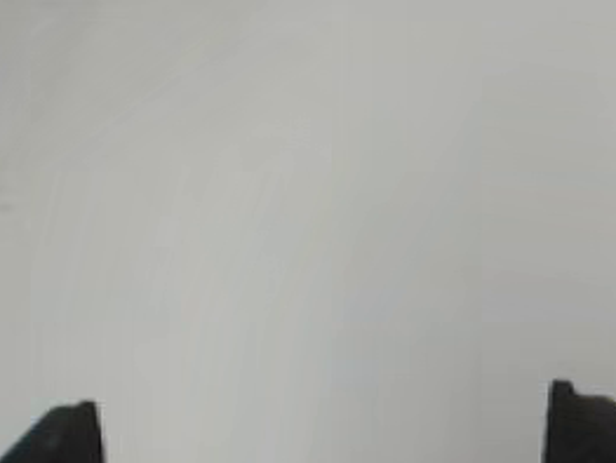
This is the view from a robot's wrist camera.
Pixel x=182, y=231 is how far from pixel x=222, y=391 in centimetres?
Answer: 6.2 centimeters.
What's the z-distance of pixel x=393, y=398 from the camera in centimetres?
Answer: 35.2 centimeters.
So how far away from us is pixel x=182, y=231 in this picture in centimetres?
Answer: 39.0 centimeters.
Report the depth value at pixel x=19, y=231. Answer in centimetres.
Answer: 39.3 centimeters.
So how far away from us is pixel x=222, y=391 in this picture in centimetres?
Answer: 35.5 centimeters.
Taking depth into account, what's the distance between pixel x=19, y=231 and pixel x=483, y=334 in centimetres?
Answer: 15.9 centimeters.
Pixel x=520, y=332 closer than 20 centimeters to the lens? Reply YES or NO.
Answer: NO.
